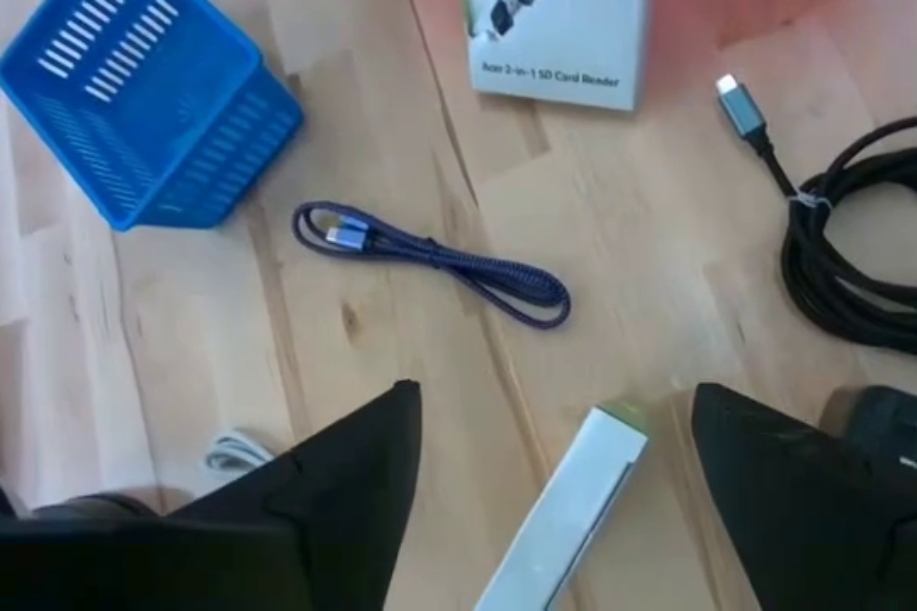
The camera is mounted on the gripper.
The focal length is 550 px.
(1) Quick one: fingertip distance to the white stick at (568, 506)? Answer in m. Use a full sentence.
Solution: Distance from the claw tips to the white stick at (568, 506) is estimated at 0.035 m.
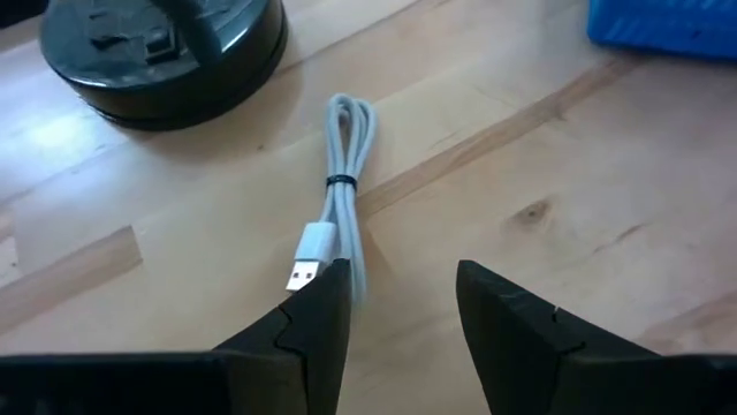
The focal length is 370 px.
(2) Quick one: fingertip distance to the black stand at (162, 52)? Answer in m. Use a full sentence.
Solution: Distance from the claw tips to the black stand at (162, 52) is estimated at 0.162 m.
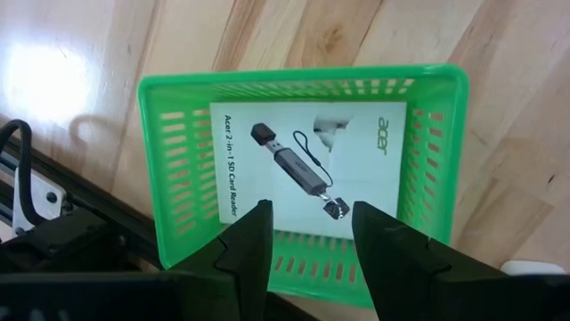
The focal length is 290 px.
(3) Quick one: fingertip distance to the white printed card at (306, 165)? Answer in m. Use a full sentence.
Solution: Distance from the claw tips to the white printed card at (306, 165) is estimated at 0.065 m.
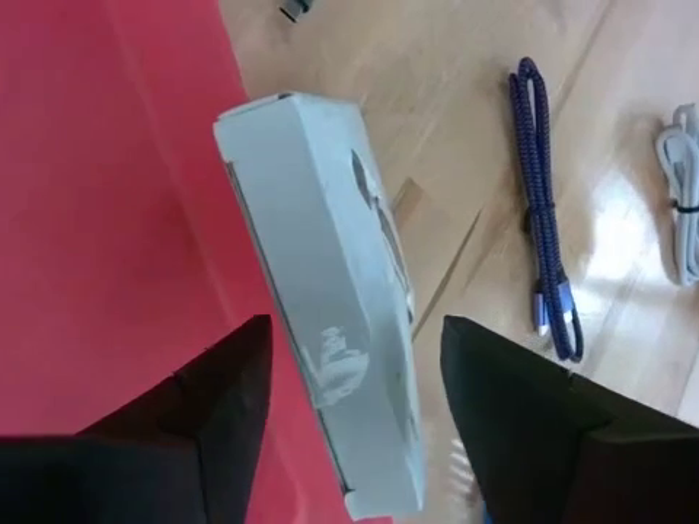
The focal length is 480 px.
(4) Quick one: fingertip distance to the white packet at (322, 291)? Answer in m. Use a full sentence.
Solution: Distance from the claw tips to the white packet at (322, 291) is estimated at 0.029 m.
